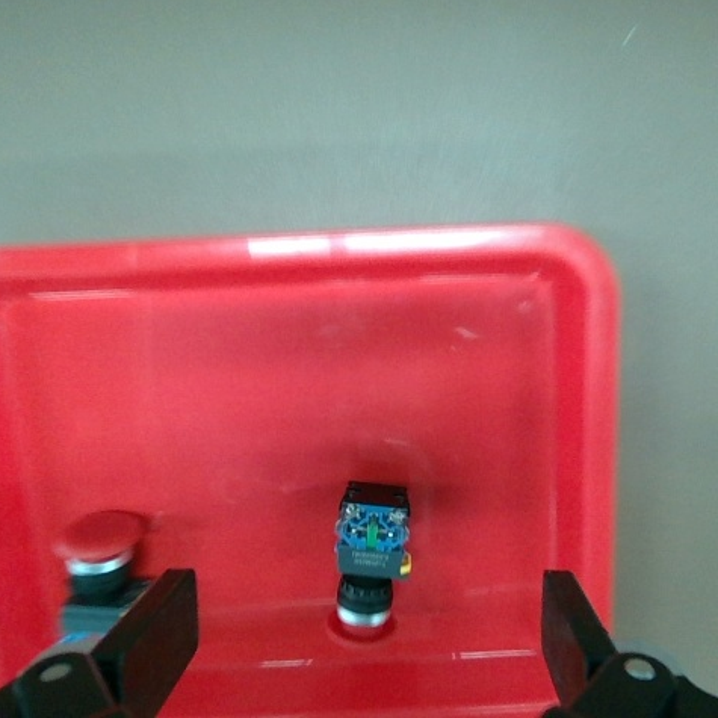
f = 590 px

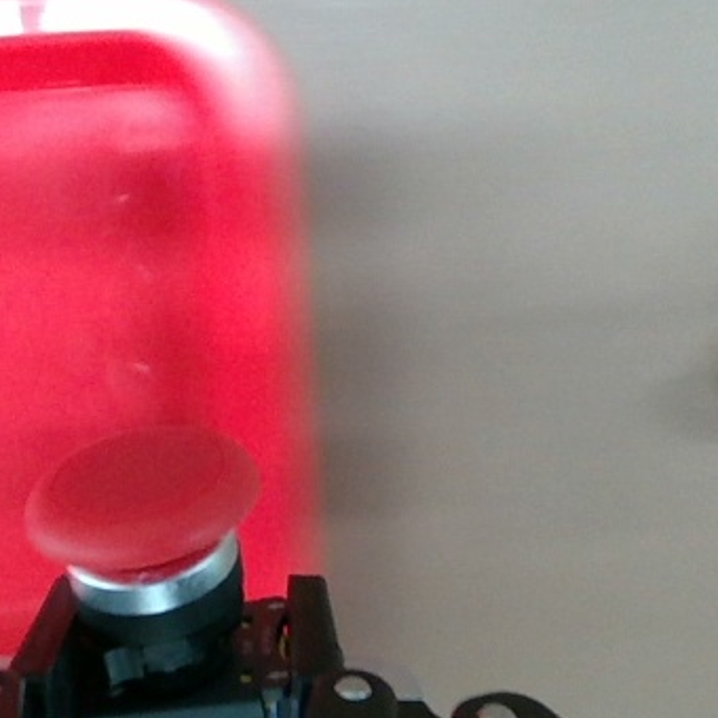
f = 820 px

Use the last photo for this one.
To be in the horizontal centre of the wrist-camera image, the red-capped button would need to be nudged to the right.
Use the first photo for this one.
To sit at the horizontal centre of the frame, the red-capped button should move right.
